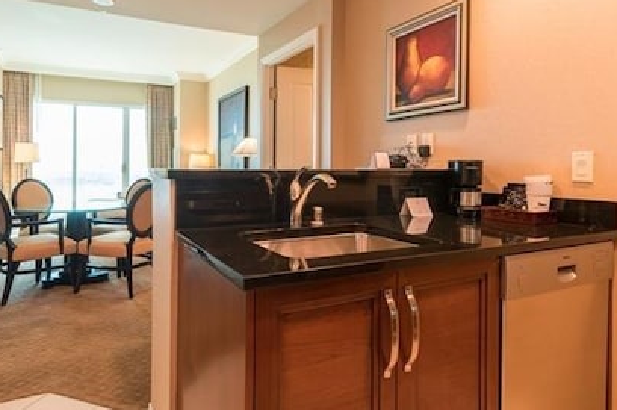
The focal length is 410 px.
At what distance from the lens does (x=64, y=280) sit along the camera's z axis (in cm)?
360

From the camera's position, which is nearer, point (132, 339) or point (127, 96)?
point (132, 339)

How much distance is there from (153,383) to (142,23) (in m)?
4.11

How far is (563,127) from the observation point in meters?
1.73

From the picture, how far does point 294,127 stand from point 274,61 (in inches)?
25.2

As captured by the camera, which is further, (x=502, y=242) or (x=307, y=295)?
(x=502, y=242)

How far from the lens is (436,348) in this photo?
1225 millimetres

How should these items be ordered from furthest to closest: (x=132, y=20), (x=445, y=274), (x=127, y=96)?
(x=127, y=96) → (x=132, y=20) → (x=445, y=274)

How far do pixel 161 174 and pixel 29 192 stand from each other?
355 cm

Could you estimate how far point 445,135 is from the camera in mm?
2227

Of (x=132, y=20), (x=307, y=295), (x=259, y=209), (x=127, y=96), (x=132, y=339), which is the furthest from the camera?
(x=127, y=96)

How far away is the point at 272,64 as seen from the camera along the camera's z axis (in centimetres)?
365

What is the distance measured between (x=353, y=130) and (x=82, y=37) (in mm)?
4066

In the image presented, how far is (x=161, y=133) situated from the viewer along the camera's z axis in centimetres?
718

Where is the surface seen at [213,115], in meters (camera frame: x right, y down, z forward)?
(-1.64, -1.52, 6.82)

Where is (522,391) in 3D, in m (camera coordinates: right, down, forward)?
(0.65, 0.57, 1.41)

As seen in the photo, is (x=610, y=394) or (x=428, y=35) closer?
(x=610, y=394)

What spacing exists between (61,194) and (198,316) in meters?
6.83

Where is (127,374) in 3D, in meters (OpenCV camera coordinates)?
(-0.98, 0.91, 2.16)

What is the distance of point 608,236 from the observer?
159 cm

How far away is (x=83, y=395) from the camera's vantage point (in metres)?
1.94

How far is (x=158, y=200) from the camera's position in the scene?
1.57 m

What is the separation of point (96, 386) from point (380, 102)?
2265 millimetres
